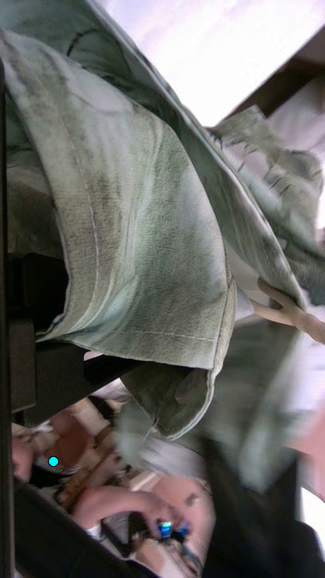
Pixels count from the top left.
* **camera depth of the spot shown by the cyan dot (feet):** 5.0
